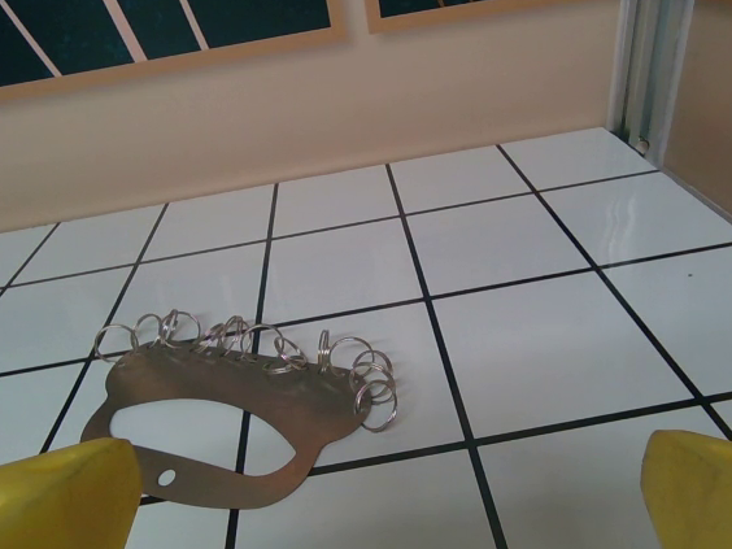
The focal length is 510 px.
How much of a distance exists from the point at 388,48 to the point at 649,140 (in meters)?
0.257

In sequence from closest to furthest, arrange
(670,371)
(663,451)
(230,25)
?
(663,451)
(670,371)
(230,25)

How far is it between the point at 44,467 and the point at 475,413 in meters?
0.179

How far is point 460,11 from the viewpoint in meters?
0.432

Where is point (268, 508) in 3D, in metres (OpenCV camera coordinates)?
(-0.039, 0.093, 0.205)

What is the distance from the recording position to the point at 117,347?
304 mm

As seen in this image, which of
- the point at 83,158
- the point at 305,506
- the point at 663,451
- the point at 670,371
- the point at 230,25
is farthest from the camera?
the point at 83,158

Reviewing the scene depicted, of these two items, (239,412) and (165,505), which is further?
(239,412)

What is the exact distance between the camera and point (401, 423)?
0.748 ft

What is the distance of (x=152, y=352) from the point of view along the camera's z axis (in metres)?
0.293

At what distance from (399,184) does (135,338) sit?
0.749 feet

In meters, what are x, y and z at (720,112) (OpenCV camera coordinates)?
(0.276, -0.126, 0.389)

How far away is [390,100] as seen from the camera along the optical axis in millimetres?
470

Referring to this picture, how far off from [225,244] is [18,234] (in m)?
0.215

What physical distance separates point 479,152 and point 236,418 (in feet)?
1.028

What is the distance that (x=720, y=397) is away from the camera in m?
0.211

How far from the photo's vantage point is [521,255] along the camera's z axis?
0.315 m

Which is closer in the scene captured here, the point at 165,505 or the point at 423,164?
the point at 165,505

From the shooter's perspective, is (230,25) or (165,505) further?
(230,25)

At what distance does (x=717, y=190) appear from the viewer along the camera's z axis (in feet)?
1.323

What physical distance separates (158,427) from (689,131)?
1.516 ft

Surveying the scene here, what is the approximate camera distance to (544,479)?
0.196m

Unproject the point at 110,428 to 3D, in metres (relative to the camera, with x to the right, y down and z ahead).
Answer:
(-0.125, 0.076, 0.252)
